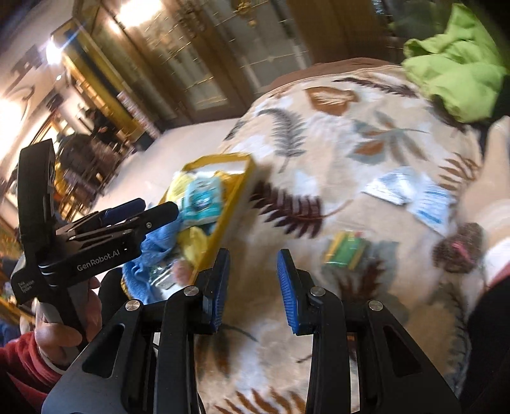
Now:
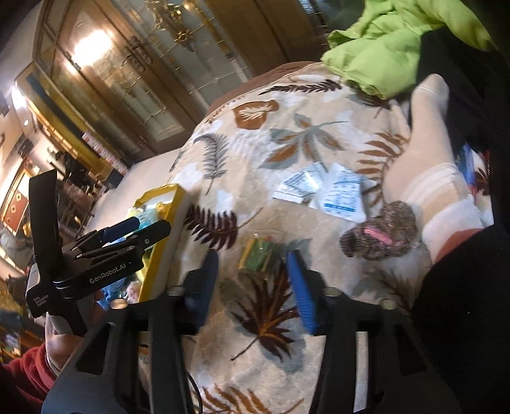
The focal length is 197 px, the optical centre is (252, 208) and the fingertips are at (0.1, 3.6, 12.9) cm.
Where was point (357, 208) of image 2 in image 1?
[443, 221]
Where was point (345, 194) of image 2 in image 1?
[437, 206]
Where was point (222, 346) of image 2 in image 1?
[289, 346]
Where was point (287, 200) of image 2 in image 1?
[383, 198]
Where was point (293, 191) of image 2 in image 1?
[388, 190]
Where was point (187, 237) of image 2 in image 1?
[253, 216]
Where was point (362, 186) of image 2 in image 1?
[449, 201]
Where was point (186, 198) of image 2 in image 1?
[254, 172]
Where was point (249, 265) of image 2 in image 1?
[338, 260]
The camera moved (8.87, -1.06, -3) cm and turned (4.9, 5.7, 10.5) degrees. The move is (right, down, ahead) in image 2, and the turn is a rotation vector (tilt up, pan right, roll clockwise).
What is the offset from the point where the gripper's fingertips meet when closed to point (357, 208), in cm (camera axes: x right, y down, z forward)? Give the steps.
Same point in image 1: (443, 221)
Lens distortion: too large to triangulate
Depth ~ 19.5 cm
Right of the camera ~ 11.5 cm
Down from the camera ~ 0.0 cm
Offset = (right, down, depth) - fingertips = (11.5, 0.0, 19.5) - (0.1, 3.6, 12.9) = (11.4, -3.6, 6.6) cm
Would the fingertips close on that exact spot? no
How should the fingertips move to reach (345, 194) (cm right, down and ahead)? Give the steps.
Same point in image 1: (437, 206)
Lens distortion: too large to triangulate
Depth ~ 20.1 cm
Right of the camera ~ 10.3 cm
Down from the camera ~ -1.5 cm
Offset = (right, down, depth) - fingertips = (10.3, -1.5, 20.1) - (0.1, 3.6, 12.9) = (10.2, -5.1, 7.2) cm
Would the fingertips close on that exact spot? no
